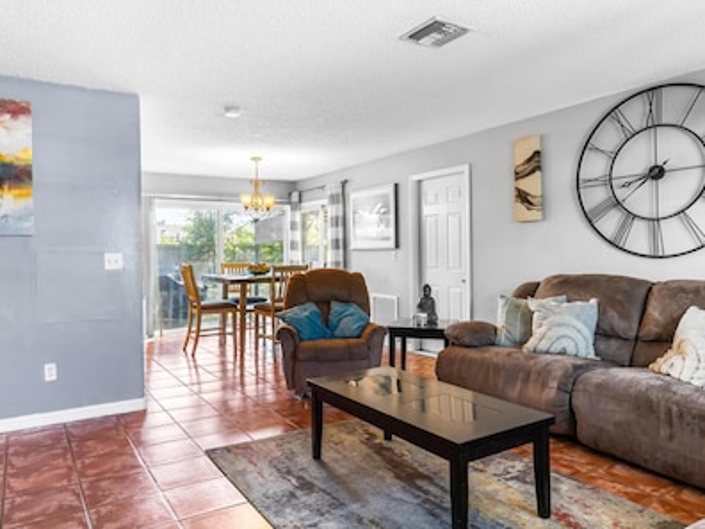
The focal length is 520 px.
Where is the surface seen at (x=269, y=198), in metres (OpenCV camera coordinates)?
(-1.08, -0.85, 6.64)

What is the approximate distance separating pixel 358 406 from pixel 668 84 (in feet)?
9.92

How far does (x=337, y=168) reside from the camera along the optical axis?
7030 millimetres

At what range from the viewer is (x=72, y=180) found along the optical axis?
11.4 feet

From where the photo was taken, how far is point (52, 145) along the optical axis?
11.1 feet

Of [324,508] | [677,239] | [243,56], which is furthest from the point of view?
[677,239]

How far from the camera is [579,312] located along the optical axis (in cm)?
354

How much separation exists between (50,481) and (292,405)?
65.1 inches

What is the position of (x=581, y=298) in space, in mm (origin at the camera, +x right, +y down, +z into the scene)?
(1587, 234, 3718)

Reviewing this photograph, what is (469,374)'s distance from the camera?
363 cm

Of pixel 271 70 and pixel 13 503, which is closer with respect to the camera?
pixel 13 503

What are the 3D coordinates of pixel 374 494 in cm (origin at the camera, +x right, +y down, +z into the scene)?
(10, 107, 246)

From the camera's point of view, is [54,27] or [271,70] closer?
[54,27]

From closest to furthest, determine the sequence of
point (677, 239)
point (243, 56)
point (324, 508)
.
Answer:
1. point (324, 508)
2. point (243, 56)
3. point (677, 239)

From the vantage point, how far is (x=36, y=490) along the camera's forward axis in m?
2.48

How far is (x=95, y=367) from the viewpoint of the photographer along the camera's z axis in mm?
3582

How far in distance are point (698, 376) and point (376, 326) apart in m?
2.11

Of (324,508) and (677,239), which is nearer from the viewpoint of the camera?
(324,508)

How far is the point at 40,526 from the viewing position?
2156mm

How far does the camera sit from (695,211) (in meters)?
3.51

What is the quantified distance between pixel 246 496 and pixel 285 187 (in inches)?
242

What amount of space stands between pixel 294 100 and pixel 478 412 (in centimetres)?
266

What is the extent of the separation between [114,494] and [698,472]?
2736 millimetres
